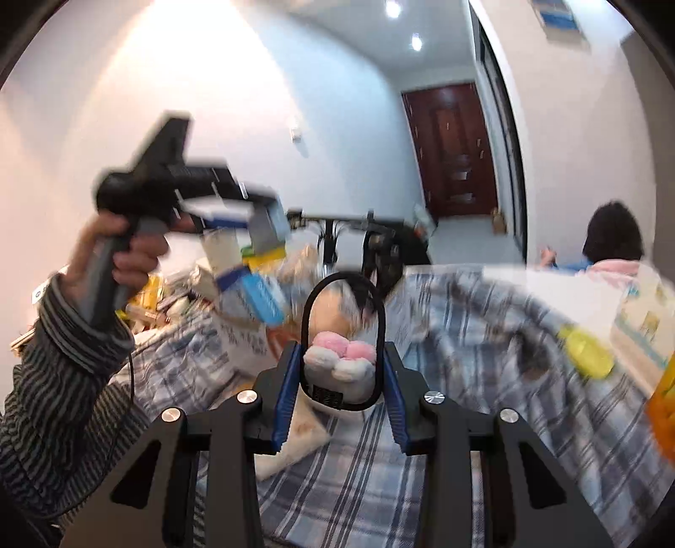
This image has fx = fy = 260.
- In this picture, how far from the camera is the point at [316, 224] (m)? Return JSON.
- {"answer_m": 0.868}
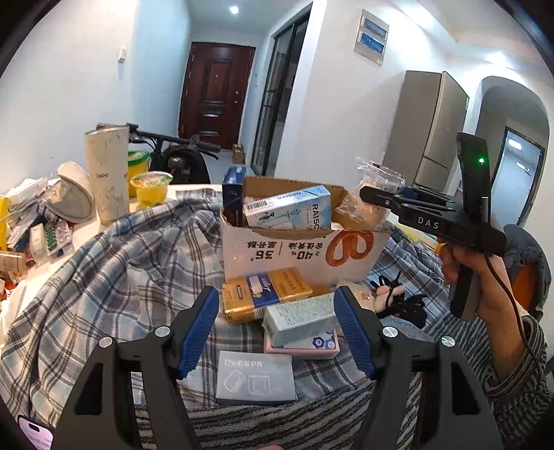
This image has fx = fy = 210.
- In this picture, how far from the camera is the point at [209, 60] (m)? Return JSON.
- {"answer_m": 2.748}
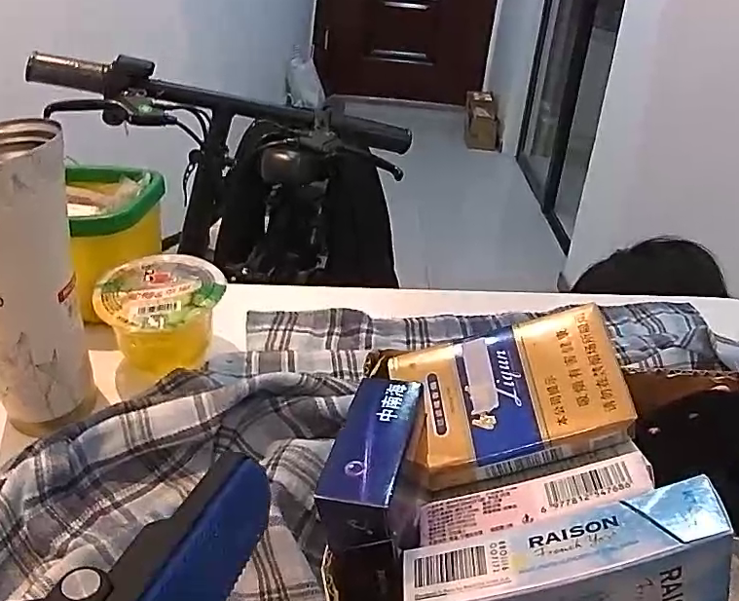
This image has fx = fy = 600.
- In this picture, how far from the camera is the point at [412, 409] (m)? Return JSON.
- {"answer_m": 0.175}
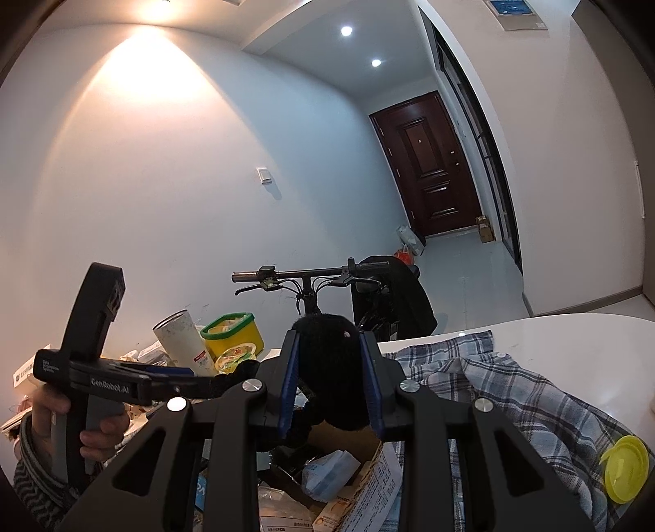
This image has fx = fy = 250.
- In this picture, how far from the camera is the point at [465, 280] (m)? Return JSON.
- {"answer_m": 2.074}
